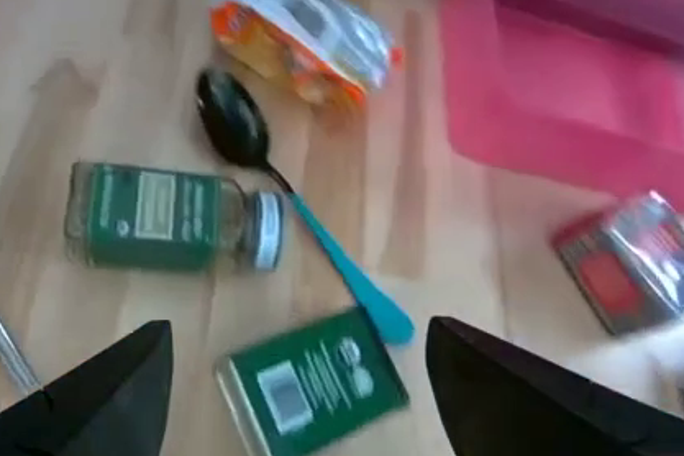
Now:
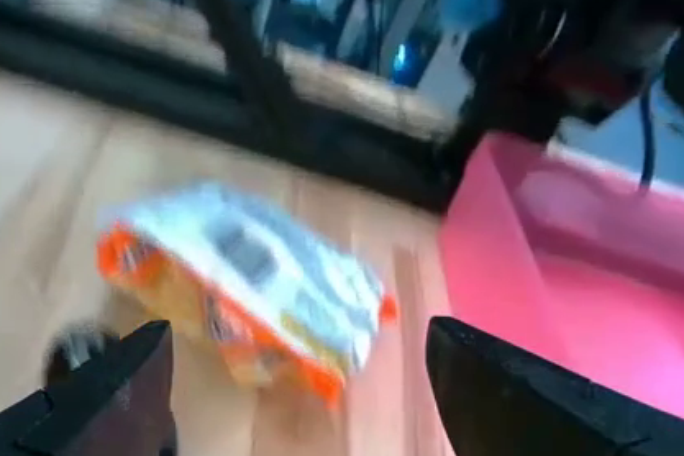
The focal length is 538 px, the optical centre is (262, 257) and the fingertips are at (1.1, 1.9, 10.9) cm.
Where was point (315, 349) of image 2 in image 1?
[350, 77]
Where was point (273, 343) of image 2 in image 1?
[326, 74]
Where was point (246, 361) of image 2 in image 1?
[309, 86]
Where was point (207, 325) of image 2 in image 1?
[282, 65]
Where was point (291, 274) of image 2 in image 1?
[334, 31]
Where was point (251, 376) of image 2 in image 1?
[311, 96]
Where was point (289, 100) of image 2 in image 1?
out of view
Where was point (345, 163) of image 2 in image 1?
out of view
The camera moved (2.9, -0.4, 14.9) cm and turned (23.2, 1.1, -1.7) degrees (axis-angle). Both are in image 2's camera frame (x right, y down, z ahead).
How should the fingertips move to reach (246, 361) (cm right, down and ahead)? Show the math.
Same point in image 1: (309, 86)
Lens distortion: small
With the camera's turn undone = (309, 86) rotated by (-23.2, -1.1, 1.7) degrees = (298, 311)
Parallax in x = 298 - 246 = 52 px
Pixels from centre = 298 - 262 = 36 px
Depth = (focal length * move right - pixels from centre * move ahead) / parallax = (538 * 2.9 - 36 * 14.9) / 52 = (1560.2 - 536.4) / 52 = 1023.8 / 52 = 19.7 cm
Right of the camera = (x - centre x) * depth / focal length = (246 - 262) * 19.7 / 538 = -0.6 cm
Down from the camera = (y - centre y) * depth / focal length = (361 - 257) * 19.7 / 538 = 3.8 cm
Offset = (right, down, depth) - fingertips = (-0.6, 3.8, 19.7) - (1.1, 1.9, 10.9) = (-1.7, 1.9, 8.8) cm
Would closing now pinch that exact spot? no
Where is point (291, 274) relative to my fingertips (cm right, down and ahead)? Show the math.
Same point in image 1: (334, 31)
Lens distortion: small, but the shift is too small to rely on once the turn is undone
Depth by eye ≈ 20.5 cm
Right of the camera = (x - centre x) * depth / focal length = (291 - 262) * 20.5 / 538 = 1.1 cm
Down from the camera = (y - centre y) * depth / focal length = (274 - 257) * 20.5 / 538 = 0.6 cm
Offset = (right, down, depth) - fingertips = (1.1, 0.6, 20.5) - (1.1, 1.9, 10.9) = (0.0, -1.3, 9.6) cm
Would closing now pinch that exact spot? no
